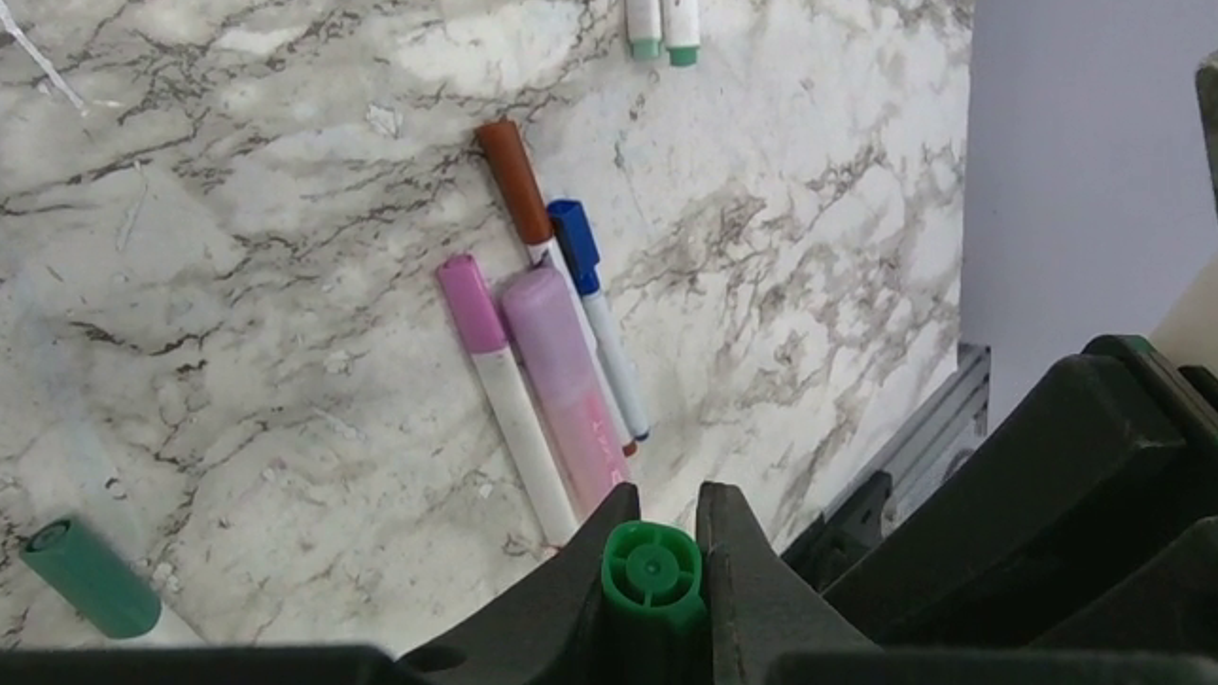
### To move the green cap at pixel [65, 553] farther from the middle of the picture, which way would it have to go, left or right?
Left.

### In image pixels, stepping by dx = x of the green cap at pixel [65, 553] minus x of the lilac cap at pixel [477, 322] moves you which way, right or left?
Left.

